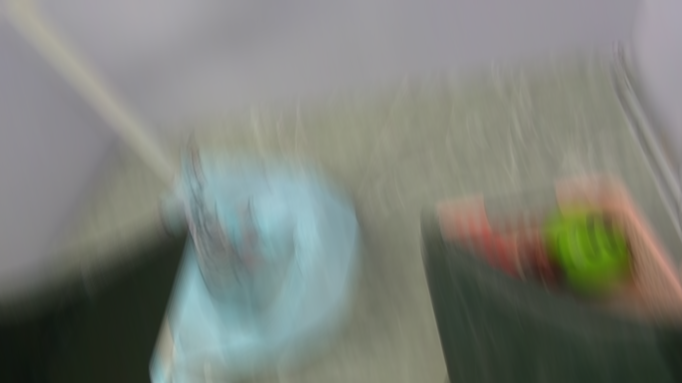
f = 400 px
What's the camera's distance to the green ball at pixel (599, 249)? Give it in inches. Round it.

The depth is 16 inches.

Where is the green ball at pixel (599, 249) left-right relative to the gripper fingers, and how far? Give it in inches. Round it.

About 12 inches to the right, I think.

